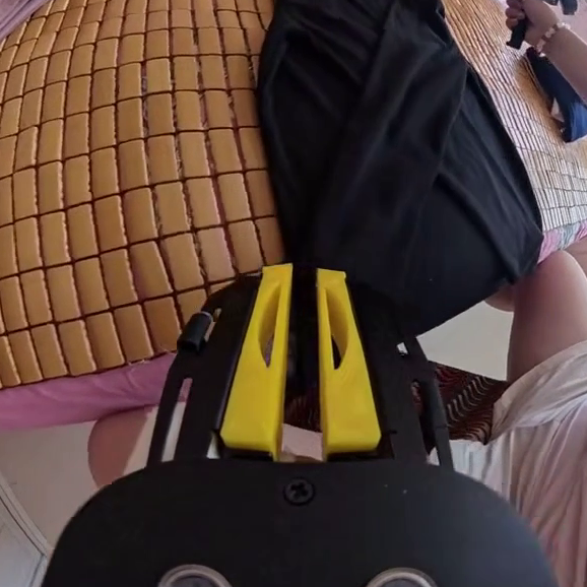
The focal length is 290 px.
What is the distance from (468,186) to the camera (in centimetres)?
32.7

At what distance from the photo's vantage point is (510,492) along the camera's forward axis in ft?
0.78

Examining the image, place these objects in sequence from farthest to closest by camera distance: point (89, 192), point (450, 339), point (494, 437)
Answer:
point (450, 339)
point (494, 437)
point (89, 192)

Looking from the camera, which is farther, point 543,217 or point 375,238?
point 543,217

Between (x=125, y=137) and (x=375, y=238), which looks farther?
(x=375, y=238)

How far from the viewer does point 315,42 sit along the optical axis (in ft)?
0.78

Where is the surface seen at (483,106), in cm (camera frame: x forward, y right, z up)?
(36.0, 33.2, 32.2)

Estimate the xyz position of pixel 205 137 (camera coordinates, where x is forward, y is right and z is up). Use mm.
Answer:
(224, -80, 136)

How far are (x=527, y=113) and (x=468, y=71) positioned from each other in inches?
10.27

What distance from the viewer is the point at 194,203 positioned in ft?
0.72

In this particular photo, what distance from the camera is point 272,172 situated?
0.788 feet

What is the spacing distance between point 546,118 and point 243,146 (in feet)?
2.83

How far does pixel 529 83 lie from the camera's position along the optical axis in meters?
0.49

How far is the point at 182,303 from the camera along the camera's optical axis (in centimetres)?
21.6

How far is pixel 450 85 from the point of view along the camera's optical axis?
0.32 meters

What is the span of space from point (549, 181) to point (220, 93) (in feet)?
2.28

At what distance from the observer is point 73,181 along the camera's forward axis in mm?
188

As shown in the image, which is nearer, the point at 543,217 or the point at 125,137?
the point at 125,137

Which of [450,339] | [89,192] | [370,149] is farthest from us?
[450,339]

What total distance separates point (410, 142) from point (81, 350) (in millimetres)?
396

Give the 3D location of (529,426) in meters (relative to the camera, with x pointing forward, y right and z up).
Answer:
(0.285, 0.316, -0.190)

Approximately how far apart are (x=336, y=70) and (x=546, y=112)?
0.76 m

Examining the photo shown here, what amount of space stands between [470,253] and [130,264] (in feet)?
1.26
